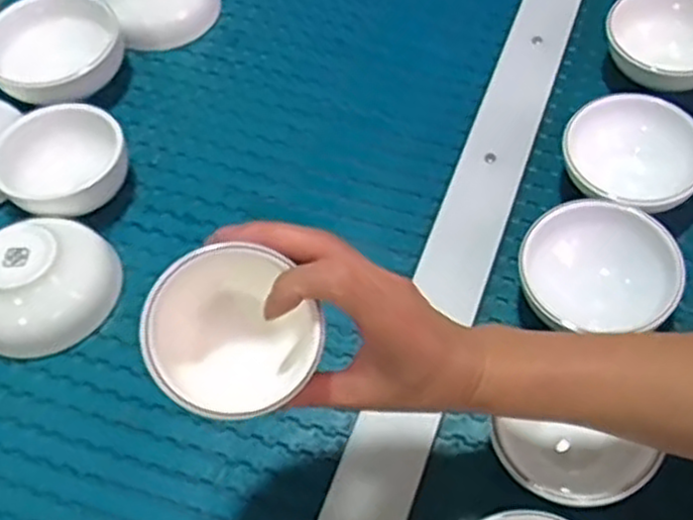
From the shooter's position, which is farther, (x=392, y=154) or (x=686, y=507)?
(x=392, y=154)

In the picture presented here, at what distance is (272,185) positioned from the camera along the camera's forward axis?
0.688 metres

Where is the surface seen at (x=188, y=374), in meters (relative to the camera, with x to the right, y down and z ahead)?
(-0.075, 0.056, 0.397)

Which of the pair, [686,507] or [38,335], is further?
[38,335]

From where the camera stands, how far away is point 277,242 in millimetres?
373

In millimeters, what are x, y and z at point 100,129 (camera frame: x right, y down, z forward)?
(-195, -105, 683)

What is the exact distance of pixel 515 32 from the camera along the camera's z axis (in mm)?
746

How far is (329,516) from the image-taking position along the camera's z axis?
0.523 metres

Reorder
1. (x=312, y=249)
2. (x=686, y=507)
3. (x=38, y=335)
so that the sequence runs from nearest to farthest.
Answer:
(x=312, y=249) → (x=686, y=507) → (x=38, y=335)

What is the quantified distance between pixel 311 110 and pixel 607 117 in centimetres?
26.6

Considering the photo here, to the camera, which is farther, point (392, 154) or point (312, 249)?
point (392, 154)

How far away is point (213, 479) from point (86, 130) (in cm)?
30.8

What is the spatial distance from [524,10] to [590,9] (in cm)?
6.6

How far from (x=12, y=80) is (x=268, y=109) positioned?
216 mm

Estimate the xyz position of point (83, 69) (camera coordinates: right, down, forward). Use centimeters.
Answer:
(-23.0, -17.0, 75.5)

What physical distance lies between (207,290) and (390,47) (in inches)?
16.56

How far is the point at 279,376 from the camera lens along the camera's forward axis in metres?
0.392

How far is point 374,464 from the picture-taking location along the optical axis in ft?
1.753

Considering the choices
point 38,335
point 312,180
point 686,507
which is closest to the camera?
point 686,507

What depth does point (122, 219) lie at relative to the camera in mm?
686

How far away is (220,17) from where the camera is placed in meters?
0.811

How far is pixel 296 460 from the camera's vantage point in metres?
0.553

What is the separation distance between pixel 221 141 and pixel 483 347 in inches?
15.11
